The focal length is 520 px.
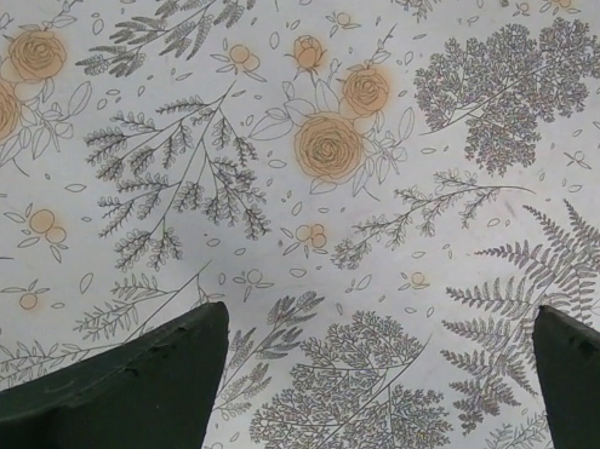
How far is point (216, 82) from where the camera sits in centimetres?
30.6

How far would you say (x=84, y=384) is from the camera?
0.300ft

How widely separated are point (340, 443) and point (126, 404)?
0.743ft

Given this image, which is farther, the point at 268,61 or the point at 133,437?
the point at 268,61

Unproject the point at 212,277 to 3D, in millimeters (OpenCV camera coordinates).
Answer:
(-47, 30, 299)

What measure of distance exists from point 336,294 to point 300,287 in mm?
21

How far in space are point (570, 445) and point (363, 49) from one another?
0.839 feet

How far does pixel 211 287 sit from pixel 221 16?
0.152 m

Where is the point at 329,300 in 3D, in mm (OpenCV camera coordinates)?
(18, 44, 300)

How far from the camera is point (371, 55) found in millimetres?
310

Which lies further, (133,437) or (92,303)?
(92,303)

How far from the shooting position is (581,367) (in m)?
0.101

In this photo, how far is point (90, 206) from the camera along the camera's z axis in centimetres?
30.0

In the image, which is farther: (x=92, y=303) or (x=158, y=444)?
(x=92, y=303)

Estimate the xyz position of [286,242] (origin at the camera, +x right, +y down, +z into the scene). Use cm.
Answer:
(-0.6, 1.1, 30.1)

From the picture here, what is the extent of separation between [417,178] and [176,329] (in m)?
0.214

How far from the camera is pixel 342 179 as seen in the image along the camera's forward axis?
305 mm

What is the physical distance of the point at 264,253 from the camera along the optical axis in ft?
0.986

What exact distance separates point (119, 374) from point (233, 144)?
220mm

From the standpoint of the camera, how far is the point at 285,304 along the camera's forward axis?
299 mm

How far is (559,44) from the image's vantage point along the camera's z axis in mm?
315
